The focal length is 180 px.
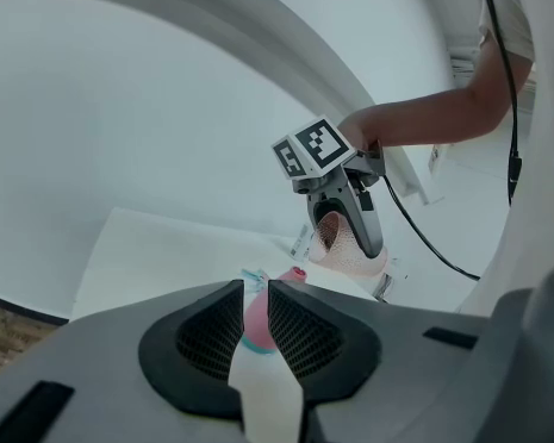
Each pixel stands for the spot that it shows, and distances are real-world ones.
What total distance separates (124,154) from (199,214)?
32.1 cm

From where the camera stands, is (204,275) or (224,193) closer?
(204,275)

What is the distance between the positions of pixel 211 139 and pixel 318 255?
487 mm

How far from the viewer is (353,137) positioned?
238 mm

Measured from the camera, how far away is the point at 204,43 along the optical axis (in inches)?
14.15

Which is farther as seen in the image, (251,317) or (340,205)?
(251,317)

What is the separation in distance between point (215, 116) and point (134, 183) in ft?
1.109

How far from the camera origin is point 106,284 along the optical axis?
224 mm

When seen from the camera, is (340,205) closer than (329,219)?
Yes

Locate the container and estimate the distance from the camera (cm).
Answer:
[256,312], 27.6 cm

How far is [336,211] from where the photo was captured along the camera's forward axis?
0.257 metres

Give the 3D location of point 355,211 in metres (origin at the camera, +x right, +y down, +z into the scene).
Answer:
(0.096, -0.011, 0.214)

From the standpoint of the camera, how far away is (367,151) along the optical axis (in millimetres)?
250

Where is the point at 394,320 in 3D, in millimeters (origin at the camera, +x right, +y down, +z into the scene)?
(45, 39, 60)

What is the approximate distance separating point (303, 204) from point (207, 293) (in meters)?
0.816

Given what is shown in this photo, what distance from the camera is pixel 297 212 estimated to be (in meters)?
0.885

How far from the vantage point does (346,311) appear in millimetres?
75

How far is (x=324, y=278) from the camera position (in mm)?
643
